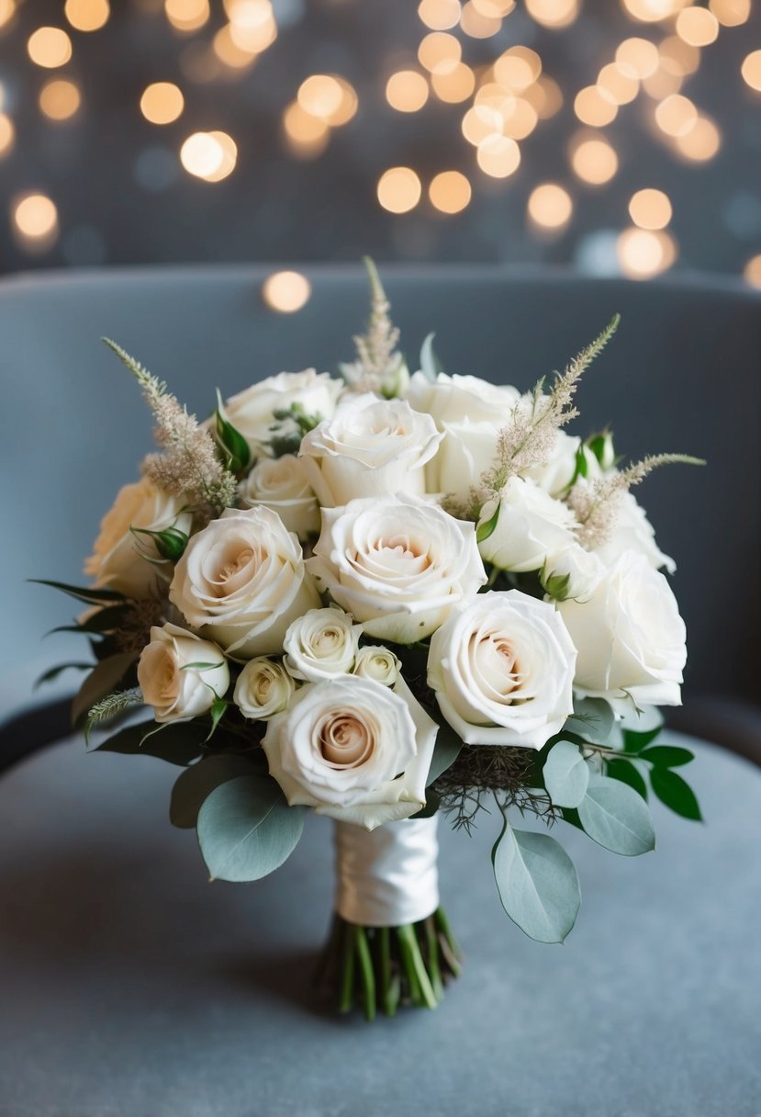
How much distance separates the camera from the bridal bouquet seen at [393, 639]?
A) 0.37 meters
B) 0.66 meters
C) 1.17 meters
-> B)
Quick one: depth of the green leaf seen at [536, 884]?
A) 1.15 meters
B) 1.95 meters
C) 0.40 meters
D) 0.68 meters
-> D)
From this vantage point, how far off is the white astilbe sprig seen at [181, 445]?
A) 1.21 meters
B) 0.70 meters
-> B)
How far back from the lens is the cream rose seen at [397, 565]?
A) 0.64 meters
B) 0.36 meters
C) 0.20 meters
D) 0.11 meters
-> A)
Which sits further from the lens, pixel [600, 682] or pixel [660, 864]?
A) pixel [600, 682]
B) pixel [660, 864]
-> B)
